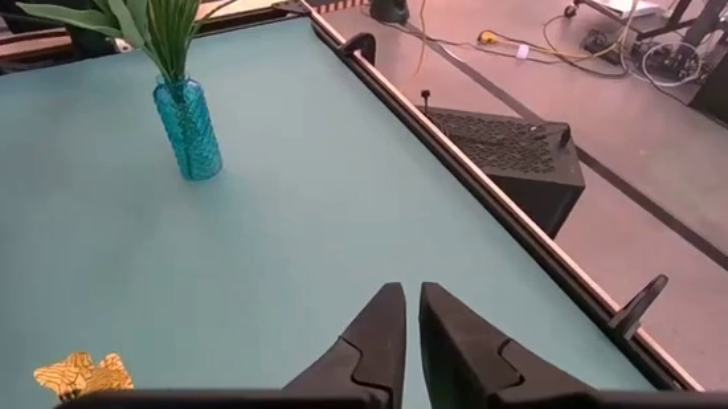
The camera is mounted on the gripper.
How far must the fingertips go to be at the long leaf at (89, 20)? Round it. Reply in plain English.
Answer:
Distance is 39 cm.
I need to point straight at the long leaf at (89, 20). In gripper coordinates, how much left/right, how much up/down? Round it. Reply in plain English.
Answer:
Move the gripper 24 cm to the left and 9 cm up.
